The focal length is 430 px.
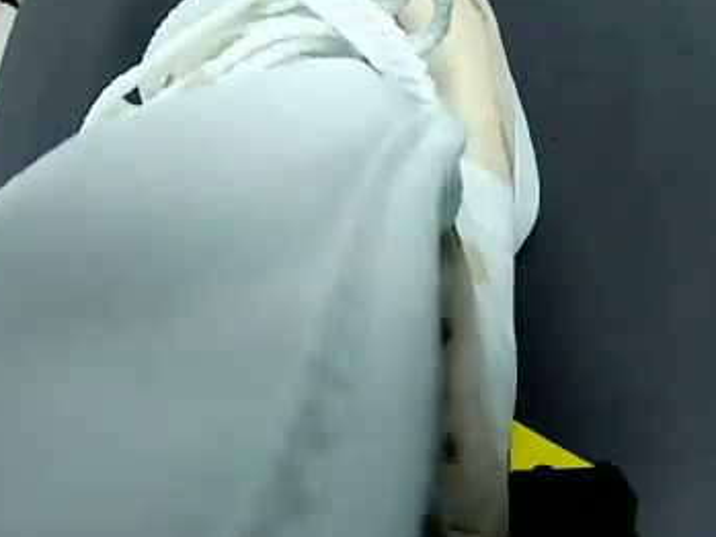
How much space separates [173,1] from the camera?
0.197 meters

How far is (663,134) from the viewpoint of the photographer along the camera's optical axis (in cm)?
12.5

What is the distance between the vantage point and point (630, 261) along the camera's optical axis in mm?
130

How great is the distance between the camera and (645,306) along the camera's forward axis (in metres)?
0.129

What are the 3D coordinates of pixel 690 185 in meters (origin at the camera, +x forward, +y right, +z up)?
(0.122, 0.120, 0.032)

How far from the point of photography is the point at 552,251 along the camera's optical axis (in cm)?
13.9

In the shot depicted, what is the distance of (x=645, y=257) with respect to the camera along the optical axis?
0.422 feet

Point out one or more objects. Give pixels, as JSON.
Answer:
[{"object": "white tongue", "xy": [177, 378]}]

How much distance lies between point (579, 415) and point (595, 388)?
0.039ft

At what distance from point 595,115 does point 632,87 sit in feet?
0.069

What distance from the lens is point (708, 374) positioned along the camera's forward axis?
0.393ft

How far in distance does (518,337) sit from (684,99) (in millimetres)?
116

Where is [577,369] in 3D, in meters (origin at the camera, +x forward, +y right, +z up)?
(0.137, 0.077, -0.038)

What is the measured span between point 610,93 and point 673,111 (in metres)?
0.027

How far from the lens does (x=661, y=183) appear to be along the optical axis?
0.414 ft
